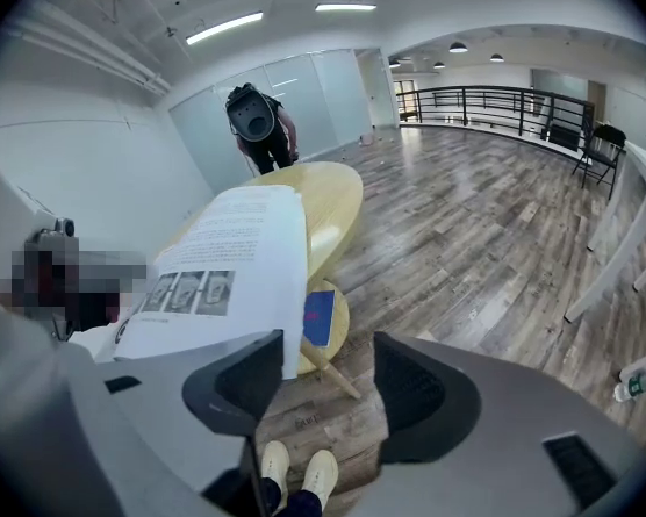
Of the pair point column 397, row 271 and point column 374, row 142, the one farther out is point column 374, row 142.
Along the camera's viewing axis, point column 450, row 189 is 1.3 m out.
Measured point to point, point column 344, row 279 and point column 450, row 189 are 1.3 m apart.
The z-distance from the camera to point column 344, row 279 is 1.0 m.
In camera coordinates, point column 321, row 383 has a depth of 0.7 m.
Relative to the camera, point column 179, row 148 sits at a depth of 2.5 m.
